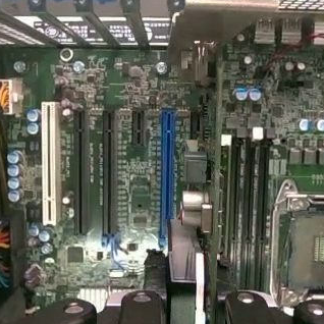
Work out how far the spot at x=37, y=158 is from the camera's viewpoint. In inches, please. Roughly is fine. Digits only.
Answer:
11
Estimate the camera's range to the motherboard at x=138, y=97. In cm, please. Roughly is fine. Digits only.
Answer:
28
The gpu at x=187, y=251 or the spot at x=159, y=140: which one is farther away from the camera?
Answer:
spot at x=159, y=140
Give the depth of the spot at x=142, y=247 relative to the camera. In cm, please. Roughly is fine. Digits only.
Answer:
30
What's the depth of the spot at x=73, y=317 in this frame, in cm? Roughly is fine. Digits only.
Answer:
10
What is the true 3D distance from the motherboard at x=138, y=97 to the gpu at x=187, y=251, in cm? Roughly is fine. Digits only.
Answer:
16
